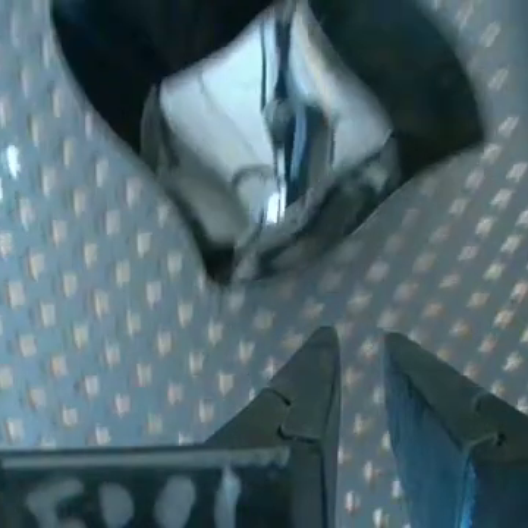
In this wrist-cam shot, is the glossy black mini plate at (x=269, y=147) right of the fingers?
No.

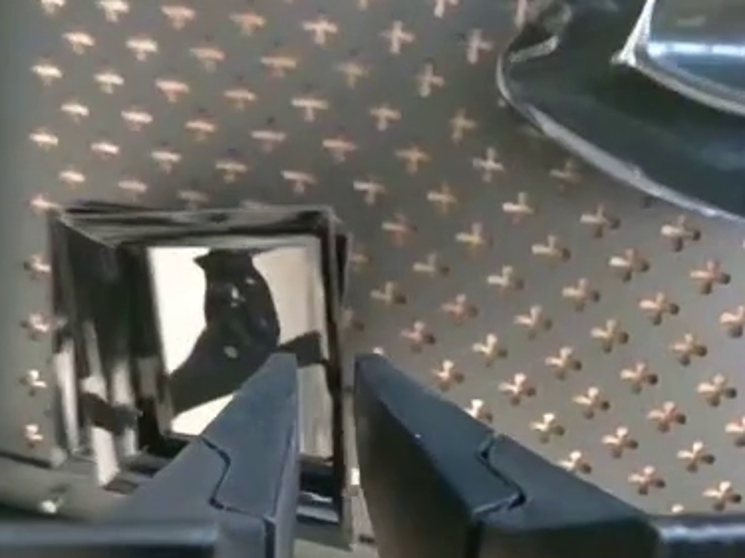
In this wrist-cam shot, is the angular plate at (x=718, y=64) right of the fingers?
Yes.

